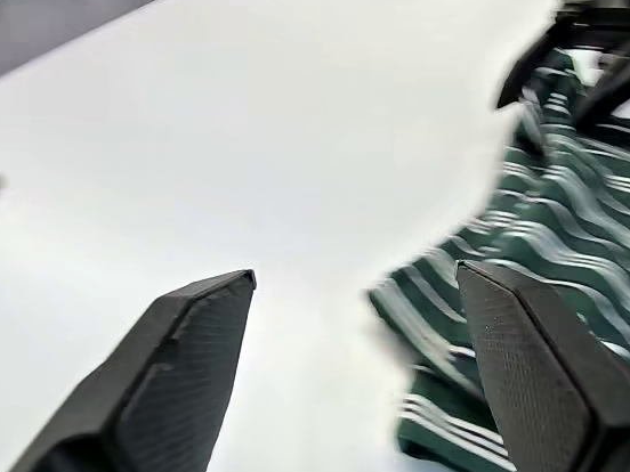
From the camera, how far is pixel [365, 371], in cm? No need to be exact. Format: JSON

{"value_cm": 17}

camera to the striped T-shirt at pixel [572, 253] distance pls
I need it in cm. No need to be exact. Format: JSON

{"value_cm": 19}

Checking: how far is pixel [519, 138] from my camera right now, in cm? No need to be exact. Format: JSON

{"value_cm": 27}

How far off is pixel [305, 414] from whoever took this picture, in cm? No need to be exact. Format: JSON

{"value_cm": 16}

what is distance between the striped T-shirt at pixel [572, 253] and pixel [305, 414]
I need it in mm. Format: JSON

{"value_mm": 169}

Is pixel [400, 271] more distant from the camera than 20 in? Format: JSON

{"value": false}

